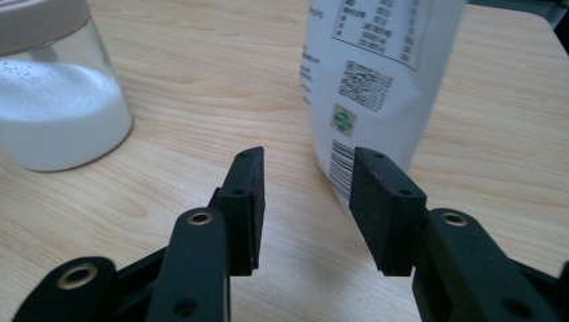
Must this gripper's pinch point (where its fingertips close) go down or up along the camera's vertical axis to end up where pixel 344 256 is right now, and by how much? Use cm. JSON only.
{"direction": "down", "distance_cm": 4.2}

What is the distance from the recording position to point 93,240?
149 millimetres

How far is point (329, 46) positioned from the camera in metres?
0.124

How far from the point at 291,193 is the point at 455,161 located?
11.5 centimetres

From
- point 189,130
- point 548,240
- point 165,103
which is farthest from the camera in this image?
point 165,103

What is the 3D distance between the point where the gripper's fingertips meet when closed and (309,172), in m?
0.073

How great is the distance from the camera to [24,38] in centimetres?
12.9

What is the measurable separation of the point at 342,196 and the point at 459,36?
0.297 meters

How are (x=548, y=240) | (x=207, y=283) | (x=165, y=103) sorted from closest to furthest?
(x=207, y=283), (x=548, y=240), (x=165, y=103)

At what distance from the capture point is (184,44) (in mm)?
302

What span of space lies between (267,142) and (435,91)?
120 millimetres

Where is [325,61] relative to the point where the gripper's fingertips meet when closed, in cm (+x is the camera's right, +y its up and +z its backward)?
(0.9, 5.0, -1.6)

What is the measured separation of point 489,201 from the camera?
0.172 meters

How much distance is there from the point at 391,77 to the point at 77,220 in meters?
0.171

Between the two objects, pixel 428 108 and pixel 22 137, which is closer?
pixel 428 108

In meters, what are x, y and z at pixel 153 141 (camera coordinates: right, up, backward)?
(-0.090, 0.013, -0.200)

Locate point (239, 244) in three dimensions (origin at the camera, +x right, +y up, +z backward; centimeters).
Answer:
(-1.2, -2.2, -7.6)

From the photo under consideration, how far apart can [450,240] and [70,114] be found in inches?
7.40

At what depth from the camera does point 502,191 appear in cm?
17.9

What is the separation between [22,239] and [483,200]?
255 mm

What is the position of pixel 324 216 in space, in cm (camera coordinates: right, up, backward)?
(2.2, -3.1, -16.2)

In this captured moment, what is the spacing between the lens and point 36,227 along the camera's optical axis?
0.502ft

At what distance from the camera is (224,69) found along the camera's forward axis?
270 millimetres

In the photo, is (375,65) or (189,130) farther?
(189,130)

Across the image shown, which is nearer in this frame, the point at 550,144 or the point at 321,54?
the point at 321,54

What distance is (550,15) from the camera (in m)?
1.196

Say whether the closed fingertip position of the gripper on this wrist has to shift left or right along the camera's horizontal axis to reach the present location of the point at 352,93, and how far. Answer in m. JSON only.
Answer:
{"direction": "right", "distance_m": 0.020}
